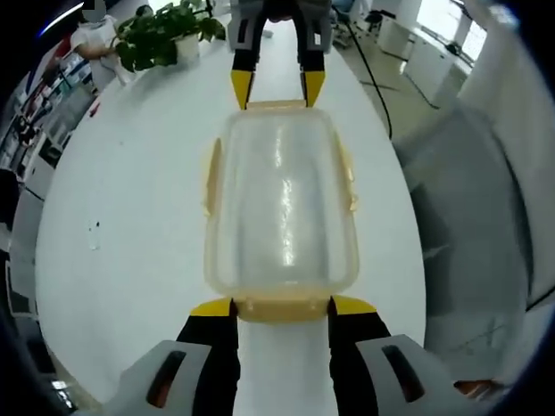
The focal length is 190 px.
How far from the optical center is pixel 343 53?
6.402 ft

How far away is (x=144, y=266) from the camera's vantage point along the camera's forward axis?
0.228 m

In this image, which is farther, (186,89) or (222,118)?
(186,89)

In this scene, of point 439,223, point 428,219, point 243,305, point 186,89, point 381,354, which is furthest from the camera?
point 186,89

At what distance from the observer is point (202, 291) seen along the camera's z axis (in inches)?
8.53

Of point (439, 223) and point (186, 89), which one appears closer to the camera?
point (439, 223)

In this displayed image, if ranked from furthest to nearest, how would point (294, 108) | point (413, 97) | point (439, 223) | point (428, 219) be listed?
point (413, 97) → point (428, 219) → point (439, 223) → point (294, 108)

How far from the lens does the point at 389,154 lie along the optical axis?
29.1 cm

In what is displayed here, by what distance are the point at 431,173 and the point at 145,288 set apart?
0.507m

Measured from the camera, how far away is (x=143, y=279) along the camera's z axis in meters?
0.220

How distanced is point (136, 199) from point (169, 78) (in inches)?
17.45

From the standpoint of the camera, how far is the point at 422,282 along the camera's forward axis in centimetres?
20.8

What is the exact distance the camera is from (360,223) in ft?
0.810

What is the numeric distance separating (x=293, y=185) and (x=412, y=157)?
259mm

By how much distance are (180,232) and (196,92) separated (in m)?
0.354

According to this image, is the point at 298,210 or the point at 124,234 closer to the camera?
the point at 298,210

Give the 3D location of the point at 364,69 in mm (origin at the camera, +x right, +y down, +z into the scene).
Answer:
(1108, -1790, 1764)

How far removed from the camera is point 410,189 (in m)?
0.292

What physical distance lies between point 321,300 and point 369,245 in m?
0.165

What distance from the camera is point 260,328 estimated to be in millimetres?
199

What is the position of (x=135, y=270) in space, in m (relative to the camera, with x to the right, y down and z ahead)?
(-0.226, 0.098, 0.225)

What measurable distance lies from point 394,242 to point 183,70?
2.382ft

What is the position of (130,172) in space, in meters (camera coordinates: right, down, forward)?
(-0.298, -0.073, 0.294)
